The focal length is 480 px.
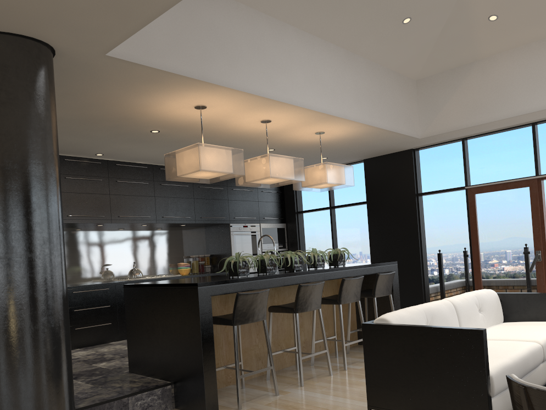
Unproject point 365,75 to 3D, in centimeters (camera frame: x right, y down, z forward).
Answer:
(112, -155, 602)

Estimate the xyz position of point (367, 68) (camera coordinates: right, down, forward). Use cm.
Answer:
(114, -165, 606)

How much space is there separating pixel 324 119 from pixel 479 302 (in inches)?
102

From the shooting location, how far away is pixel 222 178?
4.99m

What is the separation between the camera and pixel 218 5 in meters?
4.39

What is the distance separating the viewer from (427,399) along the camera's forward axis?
2861 mm

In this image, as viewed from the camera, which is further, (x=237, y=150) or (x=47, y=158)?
(x=237, y=150)

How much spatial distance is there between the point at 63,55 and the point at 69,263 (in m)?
4.15

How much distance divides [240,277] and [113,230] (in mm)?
3750

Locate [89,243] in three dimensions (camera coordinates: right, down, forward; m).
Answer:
(-2.71, 0.57, 7.15)

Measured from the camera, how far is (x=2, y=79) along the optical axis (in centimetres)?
308

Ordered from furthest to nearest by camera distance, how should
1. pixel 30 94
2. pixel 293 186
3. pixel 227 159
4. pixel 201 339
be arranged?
pixel 293 186
pixel 227 159
pixel 201 339
pixel 30 94

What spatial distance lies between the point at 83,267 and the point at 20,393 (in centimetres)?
434

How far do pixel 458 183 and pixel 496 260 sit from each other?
1.23m

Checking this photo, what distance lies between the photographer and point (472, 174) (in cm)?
696

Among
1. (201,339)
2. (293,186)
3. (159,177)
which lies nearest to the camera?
(201,339)

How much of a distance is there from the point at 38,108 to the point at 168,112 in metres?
1.83

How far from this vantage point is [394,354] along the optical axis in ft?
9.94

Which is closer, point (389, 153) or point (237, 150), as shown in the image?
point (237, 150)

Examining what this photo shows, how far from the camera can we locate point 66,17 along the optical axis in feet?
9.84

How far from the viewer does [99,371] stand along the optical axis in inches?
184

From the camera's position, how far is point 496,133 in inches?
266

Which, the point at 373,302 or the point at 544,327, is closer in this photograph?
the point at 544,327
